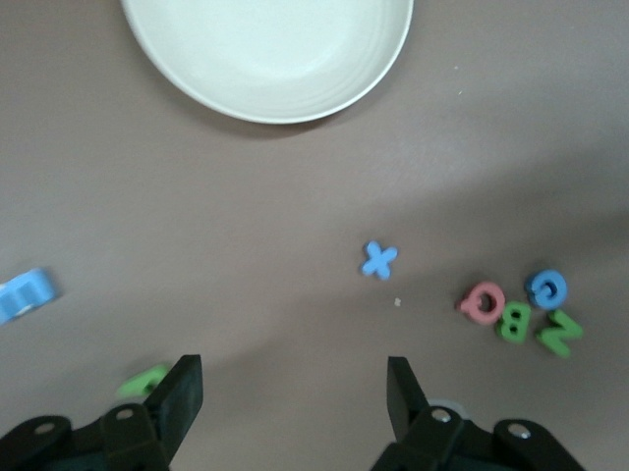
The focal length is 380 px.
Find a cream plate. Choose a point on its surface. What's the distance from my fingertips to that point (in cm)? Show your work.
Where the fingertips would meet: at (293, 383), depth ~ 16.4 cm
Cream plate: at (260, 61), depth ~ 27.8 cm
Ahead = object depth - fingertip depth = 27.8 - 16.4 = 11.4 cm
Right of the fingertips ~ -3.1 cm
Down from the fingertips ~ -19.3 cm
Straight-line distance = sqrt(ahead**2 + right**2 + down**2) = sqrt(11.4**2 + (-3.1)**2 + (-19.3)**2) = 22.6 cm
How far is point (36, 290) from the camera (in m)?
0.255
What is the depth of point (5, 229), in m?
0.256
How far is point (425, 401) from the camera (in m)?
0.120
